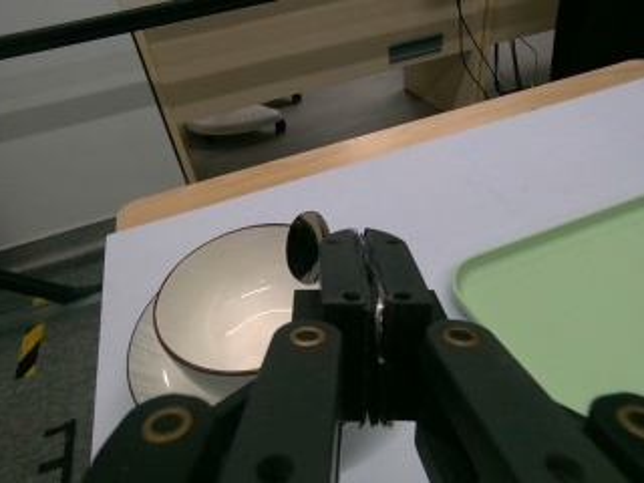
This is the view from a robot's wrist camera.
Please report the distance between the lens and the surface at (97, 437). Answer: 27 cm
Please report the distance between the lens and the surface at (228, 69). Answer: 139 cm
Please report the distance between the lens and the surface at (164, 111). Answer: 135 cm
Please report the distance between the lens and the surface at (7, 218). Answer: 131 cm
